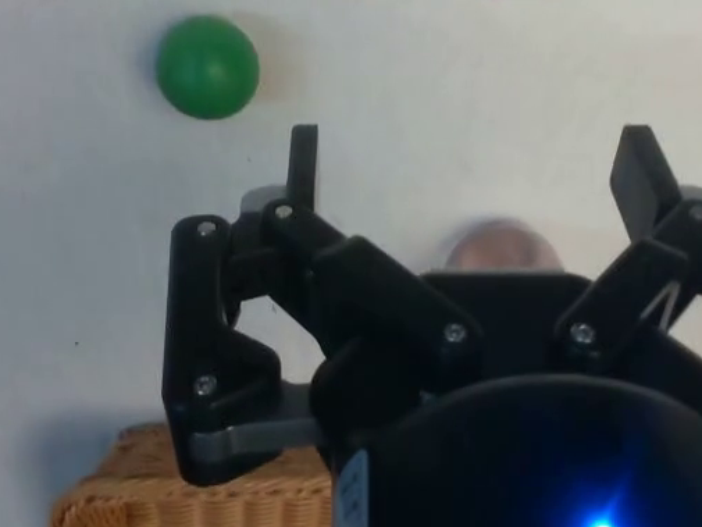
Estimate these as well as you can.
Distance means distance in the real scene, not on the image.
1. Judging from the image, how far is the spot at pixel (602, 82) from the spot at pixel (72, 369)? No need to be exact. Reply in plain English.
Somewhere around 0.33 m.
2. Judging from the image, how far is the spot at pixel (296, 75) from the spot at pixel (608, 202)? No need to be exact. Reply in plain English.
Somewhere around 0.18 m.
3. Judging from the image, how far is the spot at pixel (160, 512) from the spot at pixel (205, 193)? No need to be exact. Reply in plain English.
Somewhere around 0.24 m.
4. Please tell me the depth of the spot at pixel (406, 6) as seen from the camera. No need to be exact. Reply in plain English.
I'd estimate 0.38 m.
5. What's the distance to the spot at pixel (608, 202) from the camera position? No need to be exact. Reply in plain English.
0.45 m.
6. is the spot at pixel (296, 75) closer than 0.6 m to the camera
yes
